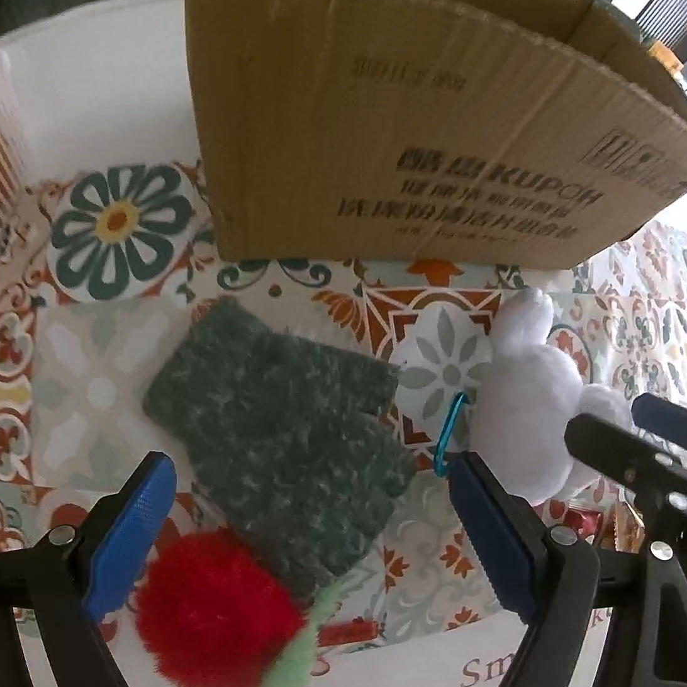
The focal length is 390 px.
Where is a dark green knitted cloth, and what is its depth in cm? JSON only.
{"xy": [286, 443], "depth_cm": 15.7}
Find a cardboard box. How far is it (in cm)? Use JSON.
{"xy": [398, 91], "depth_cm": 8.8}
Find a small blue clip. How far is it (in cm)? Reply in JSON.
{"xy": [461, 397], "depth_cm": 19.7}
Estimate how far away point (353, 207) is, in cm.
15.2
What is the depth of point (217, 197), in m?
0.137
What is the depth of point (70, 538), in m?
0.067
